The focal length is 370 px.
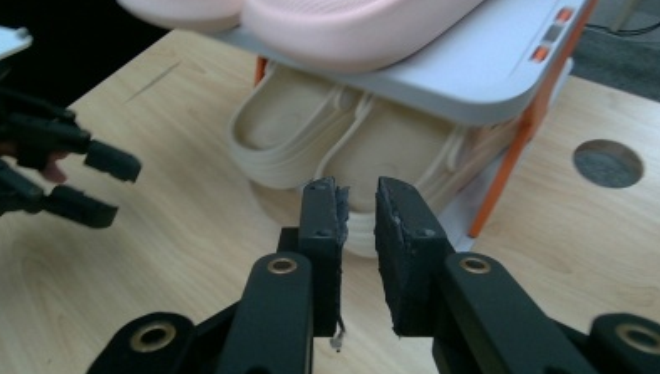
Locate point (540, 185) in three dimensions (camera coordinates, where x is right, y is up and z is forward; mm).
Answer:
(173, 1, 300)

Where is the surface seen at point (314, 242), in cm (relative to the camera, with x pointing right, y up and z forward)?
(-0.3, -1.2, 7.7)

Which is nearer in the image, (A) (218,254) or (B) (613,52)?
(A) (218,254)

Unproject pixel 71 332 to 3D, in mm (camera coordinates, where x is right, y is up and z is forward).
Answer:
(-218, -123, 302)

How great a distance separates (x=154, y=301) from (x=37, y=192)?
0.415 feet

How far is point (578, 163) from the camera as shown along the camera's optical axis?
0.31m

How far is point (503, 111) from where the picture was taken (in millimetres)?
137

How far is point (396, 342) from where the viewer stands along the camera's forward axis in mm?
255

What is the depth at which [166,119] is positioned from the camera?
1.397 ft

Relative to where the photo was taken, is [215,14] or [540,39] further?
[215,14]

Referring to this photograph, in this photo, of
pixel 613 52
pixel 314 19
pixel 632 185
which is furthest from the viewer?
pixel 613 52

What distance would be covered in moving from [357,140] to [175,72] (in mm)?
314

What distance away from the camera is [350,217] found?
0.24m

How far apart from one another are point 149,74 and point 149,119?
3.51 inches

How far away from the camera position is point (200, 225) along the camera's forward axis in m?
0.34

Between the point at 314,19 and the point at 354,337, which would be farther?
the point at 354,337

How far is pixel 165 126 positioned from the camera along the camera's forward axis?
1.379 ft

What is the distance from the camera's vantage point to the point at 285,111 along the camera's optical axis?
33.7cm

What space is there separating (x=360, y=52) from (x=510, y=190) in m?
0.22

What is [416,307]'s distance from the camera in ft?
0.26

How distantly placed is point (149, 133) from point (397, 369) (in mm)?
359

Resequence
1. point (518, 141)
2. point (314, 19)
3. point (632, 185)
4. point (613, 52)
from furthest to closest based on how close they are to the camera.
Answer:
point (613, 52) → point (632, 185) → point (518, 141) → point (314, 19)

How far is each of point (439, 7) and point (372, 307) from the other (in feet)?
0.67
